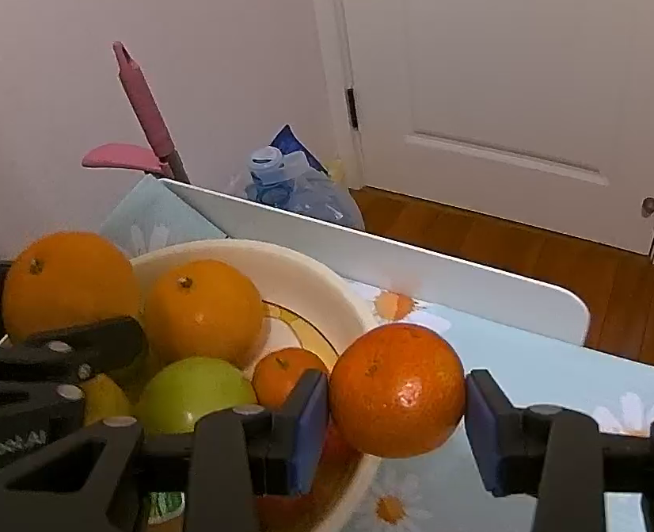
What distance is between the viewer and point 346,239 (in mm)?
319

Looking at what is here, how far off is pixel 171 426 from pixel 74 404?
90 millimetres

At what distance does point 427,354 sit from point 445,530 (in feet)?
0.44

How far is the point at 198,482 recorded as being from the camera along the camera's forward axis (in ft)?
0.25

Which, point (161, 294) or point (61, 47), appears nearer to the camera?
point (161, 294)

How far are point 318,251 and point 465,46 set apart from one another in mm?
967

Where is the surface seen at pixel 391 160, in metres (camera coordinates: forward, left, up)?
(1.480, -0.162, 0.267)

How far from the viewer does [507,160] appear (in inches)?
51.04

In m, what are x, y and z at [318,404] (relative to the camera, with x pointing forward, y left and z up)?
(0.123, 0.002, -0.029)

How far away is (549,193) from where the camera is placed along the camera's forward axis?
1295 millimetres

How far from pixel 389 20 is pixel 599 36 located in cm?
45.1

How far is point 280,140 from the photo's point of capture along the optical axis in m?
1.29

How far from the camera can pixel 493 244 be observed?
4.590 ft

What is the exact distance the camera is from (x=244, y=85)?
1.15 meters

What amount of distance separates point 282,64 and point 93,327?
44.73 inches

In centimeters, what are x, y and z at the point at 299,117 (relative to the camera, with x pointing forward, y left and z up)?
(134.8, 6.7, 34.3)

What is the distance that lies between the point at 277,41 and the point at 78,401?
3.834ft

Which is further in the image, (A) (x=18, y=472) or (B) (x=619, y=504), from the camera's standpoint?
(B) (x=619, y=504)

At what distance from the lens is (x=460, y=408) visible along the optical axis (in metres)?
0.14

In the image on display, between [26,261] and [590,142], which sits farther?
[590,142]

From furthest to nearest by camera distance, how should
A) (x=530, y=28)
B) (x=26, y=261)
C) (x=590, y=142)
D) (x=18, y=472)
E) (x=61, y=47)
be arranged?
1. (x=590, y=142)
2. (x=530, y=28)
3. (x=61, y=47)
4. (x=26, y=261)
5. (x=18, y=472)

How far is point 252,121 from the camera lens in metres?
1.21

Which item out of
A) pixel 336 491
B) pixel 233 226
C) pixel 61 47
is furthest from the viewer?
pixel 61 47
